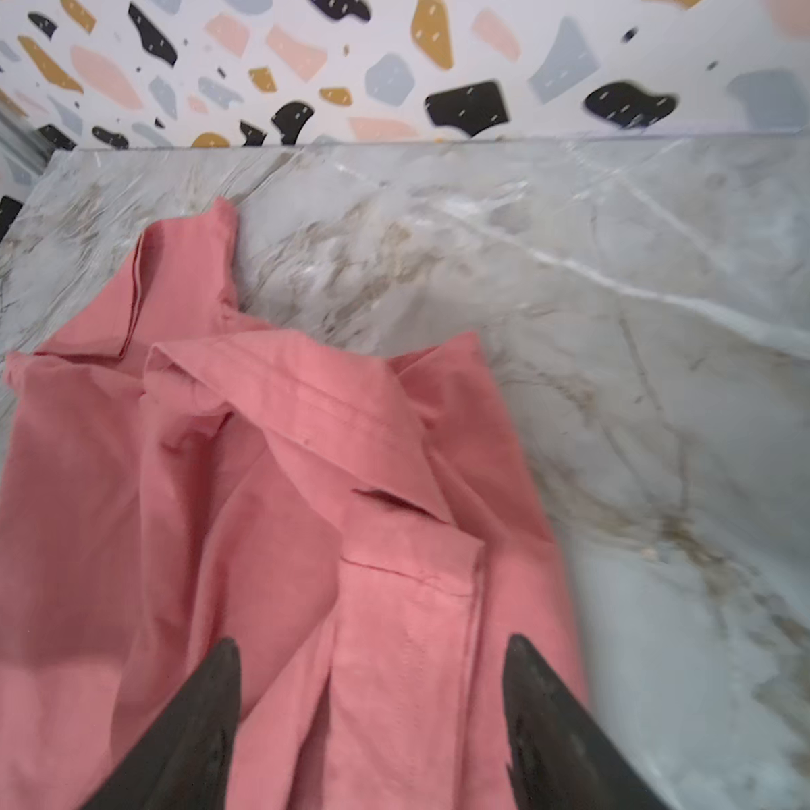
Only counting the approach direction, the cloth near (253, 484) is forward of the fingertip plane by 6 inches.
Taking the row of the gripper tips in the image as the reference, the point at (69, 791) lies below it.
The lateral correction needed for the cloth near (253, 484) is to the left.
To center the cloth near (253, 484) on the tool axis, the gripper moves 3 inches left and 3 inches down.
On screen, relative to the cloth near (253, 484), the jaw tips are lower.
